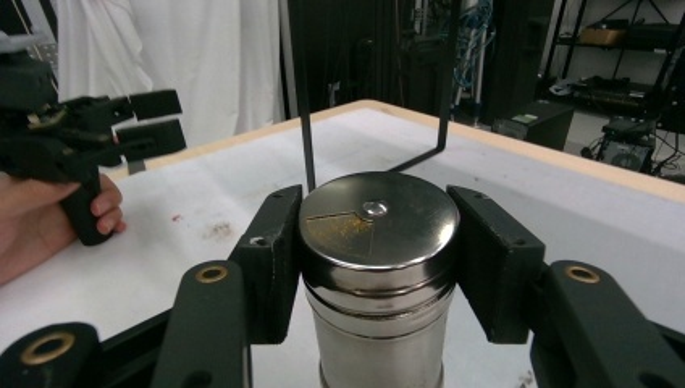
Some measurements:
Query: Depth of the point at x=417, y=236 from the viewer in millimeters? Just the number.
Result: 72
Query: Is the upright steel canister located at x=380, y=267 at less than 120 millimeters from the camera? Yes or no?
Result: Yes.
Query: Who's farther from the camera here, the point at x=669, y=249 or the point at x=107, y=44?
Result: point at x=107, y=44
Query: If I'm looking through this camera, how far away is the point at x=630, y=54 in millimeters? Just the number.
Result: 2473
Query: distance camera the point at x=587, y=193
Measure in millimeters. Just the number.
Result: 342
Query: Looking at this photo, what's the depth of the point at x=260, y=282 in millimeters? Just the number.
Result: 68
